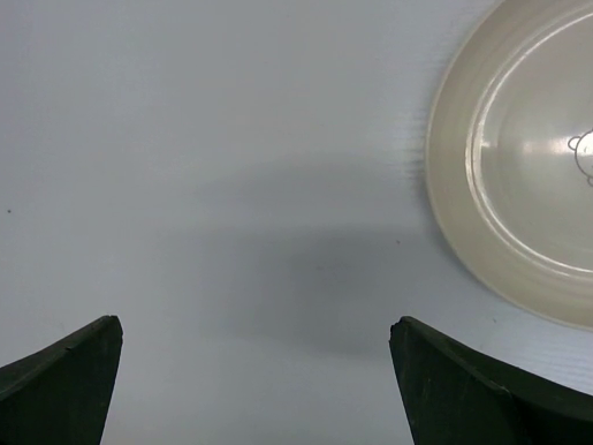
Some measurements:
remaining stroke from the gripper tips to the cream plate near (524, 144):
134 mm
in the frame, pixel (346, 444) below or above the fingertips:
below
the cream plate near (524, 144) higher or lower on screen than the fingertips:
higher
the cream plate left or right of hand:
right
